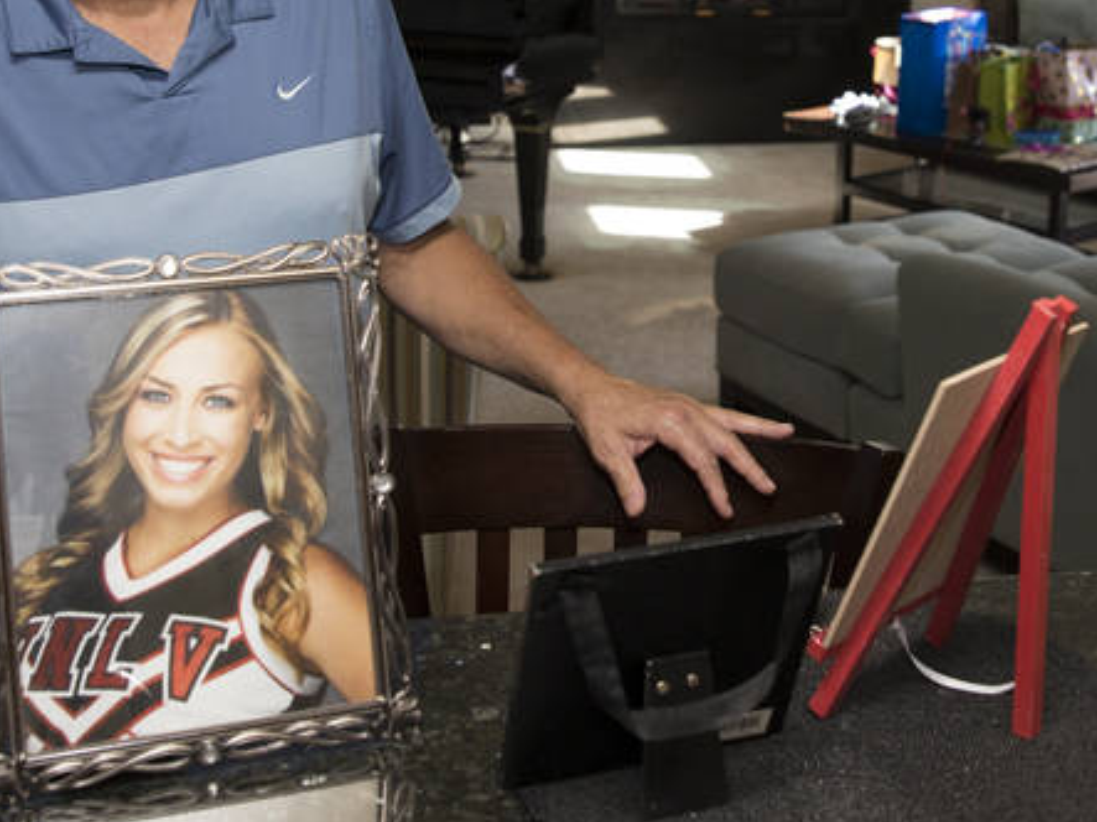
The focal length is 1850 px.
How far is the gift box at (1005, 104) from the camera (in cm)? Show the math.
Edge pixels: (1001, 46), (999, 148)
Physical size ≈ 34.0 cm
Apparent size = √((1001 - 999)² + (148 - 46)²) = 102 px
Depth = focal length · physical size / apparent size = 1850 · 34.0 / 102 = 616.7 cm
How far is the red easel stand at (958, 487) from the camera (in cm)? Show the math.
Edge pixels: (1064, 296), (1022, 739)
Physical size ≈ 25.5 cm
Apparent size = √((1064 - 1022)² + (739 - 296)²) = 445 px
Depth = focal length · physical size / apparent size = 1850 · 25.5 / 445 = 106.0 cm
